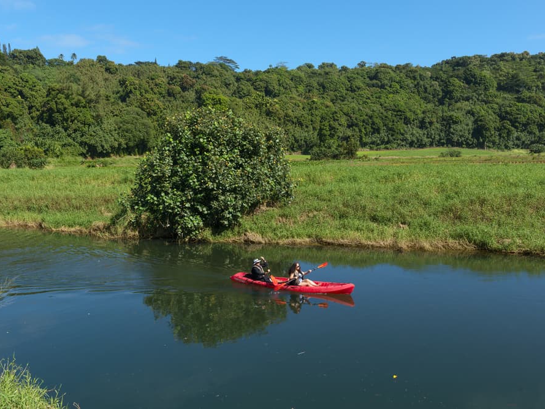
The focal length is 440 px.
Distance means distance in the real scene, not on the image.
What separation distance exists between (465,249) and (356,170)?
14.5 m

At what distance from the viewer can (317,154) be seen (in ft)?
178

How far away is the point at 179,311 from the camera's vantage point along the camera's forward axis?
1312cm

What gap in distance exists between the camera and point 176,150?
22.2m

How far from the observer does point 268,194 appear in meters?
23.0

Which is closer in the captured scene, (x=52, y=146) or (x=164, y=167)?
(x=164, y=167)

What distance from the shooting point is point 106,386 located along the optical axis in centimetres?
881

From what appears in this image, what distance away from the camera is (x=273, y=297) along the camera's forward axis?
14375 mm

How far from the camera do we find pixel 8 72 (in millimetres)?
79541

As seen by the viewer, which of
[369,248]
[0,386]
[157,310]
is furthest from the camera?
[369,248]

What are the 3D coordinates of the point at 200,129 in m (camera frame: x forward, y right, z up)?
(22.53, -3.68, 3.83)

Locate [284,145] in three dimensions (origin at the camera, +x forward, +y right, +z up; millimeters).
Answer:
(26076, 687, 3467)

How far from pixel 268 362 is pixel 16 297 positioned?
889cm

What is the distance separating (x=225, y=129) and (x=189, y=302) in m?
11.3

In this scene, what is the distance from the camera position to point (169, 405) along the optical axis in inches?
321

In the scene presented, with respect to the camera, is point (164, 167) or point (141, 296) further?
point (164, 167)

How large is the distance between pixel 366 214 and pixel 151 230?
36.9 ft

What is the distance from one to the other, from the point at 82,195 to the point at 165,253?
12.1 meters

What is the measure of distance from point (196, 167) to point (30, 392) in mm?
14671

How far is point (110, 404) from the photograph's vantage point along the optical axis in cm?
818

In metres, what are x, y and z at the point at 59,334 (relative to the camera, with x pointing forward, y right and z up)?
(11.31, -5.44, -3.31)

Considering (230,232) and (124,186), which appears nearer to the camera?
(230,232)

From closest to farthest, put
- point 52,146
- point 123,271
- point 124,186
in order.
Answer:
point 123,271, point 124,186, point 52,146
